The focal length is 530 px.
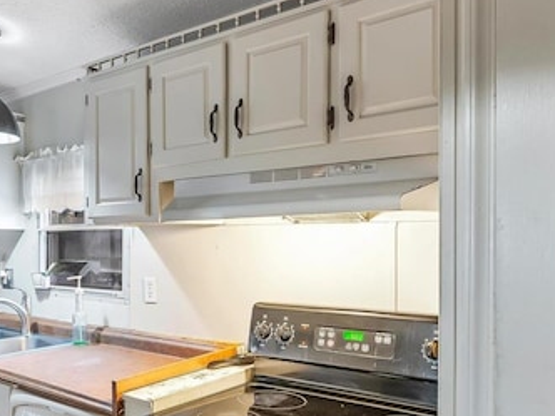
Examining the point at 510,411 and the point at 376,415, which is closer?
the point at 510,411

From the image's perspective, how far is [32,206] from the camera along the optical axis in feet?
8.68

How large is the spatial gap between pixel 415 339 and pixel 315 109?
2.33 ft

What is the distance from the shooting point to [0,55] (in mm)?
2390

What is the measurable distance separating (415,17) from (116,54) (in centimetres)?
128

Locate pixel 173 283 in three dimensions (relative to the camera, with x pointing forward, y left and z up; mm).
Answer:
(2227, 453, -326)

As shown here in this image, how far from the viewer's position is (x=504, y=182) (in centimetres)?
98

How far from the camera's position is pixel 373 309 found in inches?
69.1

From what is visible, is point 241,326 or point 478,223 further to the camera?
point 241,326

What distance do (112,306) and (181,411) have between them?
43.6 inches

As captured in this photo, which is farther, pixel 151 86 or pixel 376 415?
pixel 151 86

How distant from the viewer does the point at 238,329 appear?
81.2 inches

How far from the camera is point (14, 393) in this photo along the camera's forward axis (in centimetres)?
177

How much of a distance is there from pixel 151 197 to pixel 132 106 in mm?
342

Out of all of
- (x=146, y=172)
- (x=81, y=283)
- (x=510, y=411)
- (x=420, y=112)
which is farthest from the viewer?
(x=81, y=283)

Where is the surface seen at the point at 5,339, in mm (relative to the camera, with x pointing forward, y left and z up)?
(2573, 1443, -704)

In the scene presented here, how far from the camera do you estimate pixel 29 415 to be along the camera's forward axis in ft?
5.62

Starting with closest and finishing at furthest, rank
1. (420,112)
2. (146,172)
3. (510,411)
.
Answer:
(510,411) < (420,112) < (146,172)

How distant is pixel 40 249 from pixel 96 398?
146 cm

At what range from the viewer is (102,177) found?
193 cm

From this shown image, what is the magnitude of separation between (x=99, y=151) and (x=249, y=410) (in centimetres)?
109

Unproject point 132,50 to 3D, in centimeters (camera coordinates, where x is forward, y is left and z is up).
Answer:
(192, 54, 58)

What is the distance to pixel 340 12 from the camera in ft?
4.94
